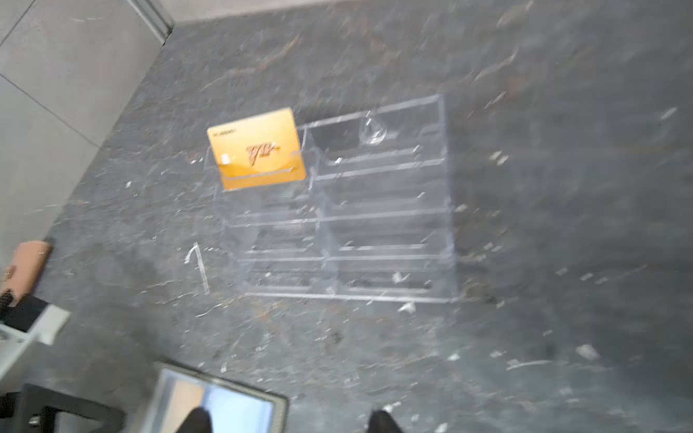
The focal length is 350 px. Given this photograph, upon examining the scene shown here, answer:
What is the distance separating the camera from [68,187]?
61.4 centimetres

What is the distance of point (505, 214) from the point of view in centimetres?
30.4

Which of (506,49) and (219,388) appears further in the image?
(506,49)

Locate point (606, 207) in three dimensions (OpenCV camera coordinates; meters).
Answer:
(0.183, -0.005, 0.285)

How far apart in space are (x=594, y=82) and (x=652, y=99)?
41 mm

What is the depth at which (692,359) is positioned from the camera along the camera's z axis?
0.235 metres

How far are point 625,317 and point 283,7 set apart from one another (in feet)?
1.831

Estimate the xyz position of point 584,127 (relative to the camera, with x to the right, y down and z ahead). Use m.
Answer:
(0.187, -0.066, 0.317)

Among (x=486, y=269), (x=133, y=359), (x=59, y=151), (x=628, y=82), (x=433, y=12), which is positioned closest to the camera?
(x=486, y=269)

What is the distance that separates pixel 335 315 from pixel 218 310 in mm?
129

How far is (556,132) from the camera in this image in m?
0.322

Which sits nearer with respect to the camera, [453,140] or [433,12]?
[453,140]

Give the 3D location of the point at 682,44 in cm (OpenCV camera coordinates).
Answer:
(25.9, -12.5, 32.3)

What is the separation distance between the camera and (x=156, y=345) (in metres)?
0.352

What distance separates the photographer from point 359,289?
0.312 meters

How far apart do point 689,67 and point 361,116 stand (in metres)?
0.258

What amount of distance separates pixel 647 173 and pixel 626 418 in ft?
0.516

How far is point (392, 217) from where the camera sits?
1.091ft

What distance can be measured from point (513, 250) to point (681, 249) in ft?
0.302

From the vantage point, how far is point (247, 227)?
383 mm

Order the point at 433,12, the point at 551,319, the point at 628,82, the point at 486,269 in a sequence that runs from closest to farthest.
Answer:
the point at 551,319 → the point at 486,269 → the point at 628,82 → the point at 433,12

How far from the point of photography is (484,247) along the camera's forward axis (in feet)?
0.975

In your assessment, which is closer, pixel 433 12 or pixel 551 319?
pixel 551 319
